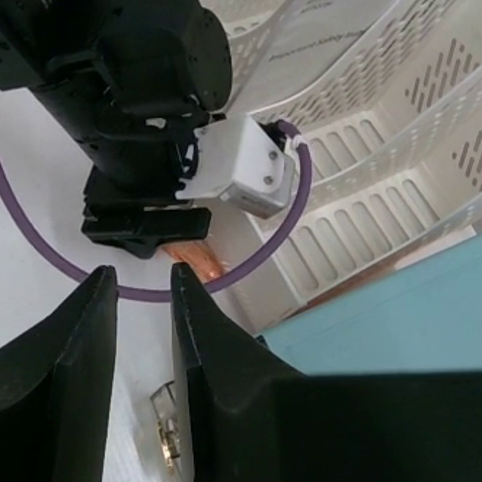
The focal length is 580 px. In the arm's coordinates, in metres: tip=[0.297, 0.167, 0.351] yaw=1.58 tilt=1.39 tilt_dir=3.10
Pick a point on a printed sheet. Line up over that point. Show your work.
Printed sheet: at (321, 12)
Where the gripper would land: (55, 437)
Error right in the picture ≈ 0.142 m
Error up in the picture ≈ 0.246 m
Picture right, in the arm's axes = (cos(yaw), sin(yaw)) = (cos(1.58), sin(1.58)) = (-0.009, 1.000)
Picture up, in the arm's axes = (-sin(yaw), cos(yaw)) = (-1.000, -0.009)
Move = error right · picture right + error up · picture up = 0.142 · (-0.009, 1.000) + 0.246 · (-1.000, -0.009) = (-0.247, 0.140) m
Target = tip + move = (0.297, 0.167) + (-0.247, 0.140) = (0.050, 0.307) m
Length of the move = √((-0.247)² + 0.140²) = 0.284 m
Lined up already (within 0.02 m)? 0.284 ≥ 0.02, so no
